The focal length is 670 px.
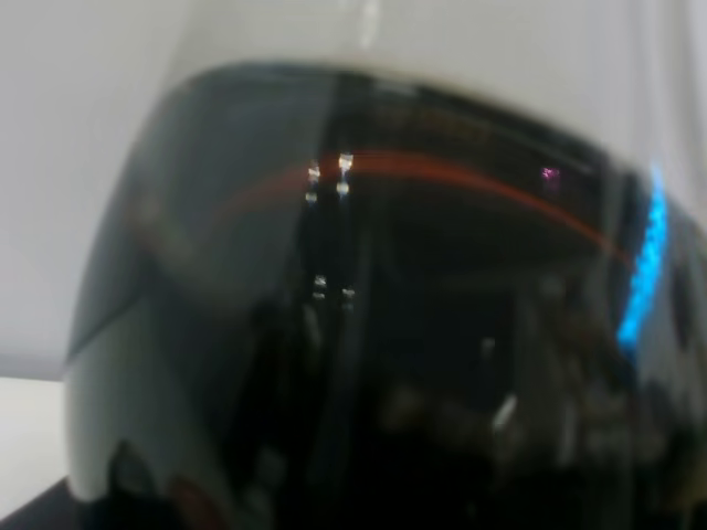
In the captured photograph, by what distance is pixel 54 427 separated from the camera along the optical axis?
27.2cm

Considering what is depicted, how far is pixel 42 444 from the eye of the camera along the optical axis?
26.5 centimetres
